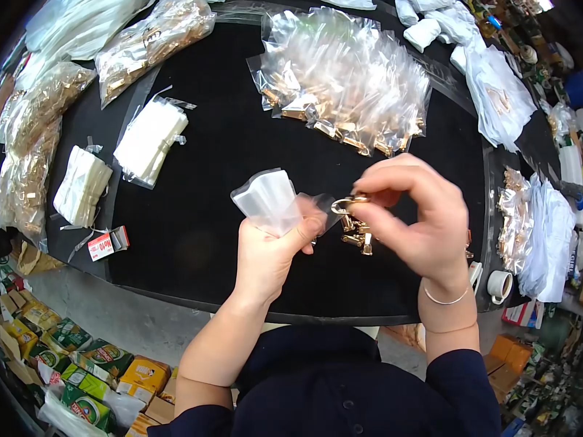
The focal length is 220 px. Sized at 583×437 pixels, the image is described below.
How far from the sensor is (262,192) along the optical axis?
204 millimetres

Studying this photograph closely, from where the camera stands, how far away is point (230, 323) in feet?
0.718

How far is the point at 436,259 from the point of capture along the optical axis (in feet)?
0.455

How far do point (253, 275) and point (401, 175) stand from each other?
0.530 feet

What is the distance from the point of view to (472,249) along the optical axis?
362mm

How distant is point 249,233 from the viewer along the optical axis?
0.741 ft

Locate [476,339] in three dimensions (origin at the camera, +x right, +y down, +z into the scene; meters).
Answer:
(0.257, 0.170, 0.196)

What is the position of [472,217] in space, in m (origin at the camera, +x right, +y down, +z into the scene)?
(0.388, -0.005, 0.364)

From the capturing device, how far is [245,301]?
214mm

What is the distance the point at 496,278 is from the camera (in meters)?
0.342

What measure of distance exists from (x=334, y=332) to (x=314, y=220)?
24.6 cm

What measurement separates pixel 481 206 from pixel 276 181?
1.504ft

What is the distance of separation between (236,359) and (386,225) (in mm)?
241

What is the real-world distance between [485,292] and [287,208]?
0.531 m

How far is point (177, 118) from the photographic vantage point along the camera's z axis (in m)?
0.232

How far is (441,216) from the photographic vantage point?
0.123 m

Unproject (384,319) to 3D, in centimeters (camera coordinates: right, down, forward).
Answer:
(14.8, 16.2, 30.9)
